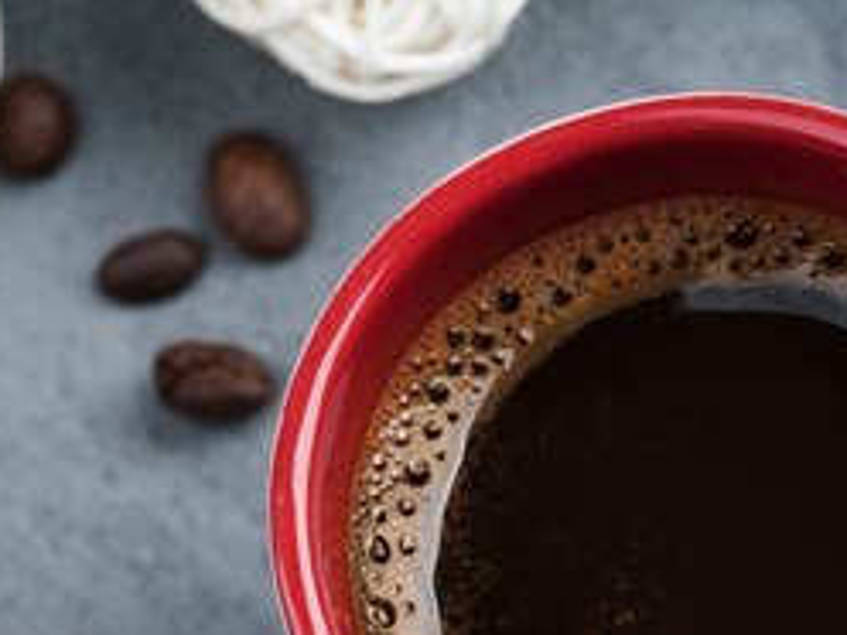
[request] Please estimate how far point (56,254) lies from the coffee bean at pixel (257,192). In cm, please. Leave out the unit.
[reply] 2.1
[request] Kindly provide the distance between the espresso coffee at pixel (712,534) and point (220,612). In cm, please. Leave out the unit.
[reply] 6.7
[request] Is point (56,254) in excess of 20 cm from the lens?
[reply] Yes
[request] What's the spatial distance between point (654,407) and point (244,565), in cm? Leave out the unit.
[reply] 6.1
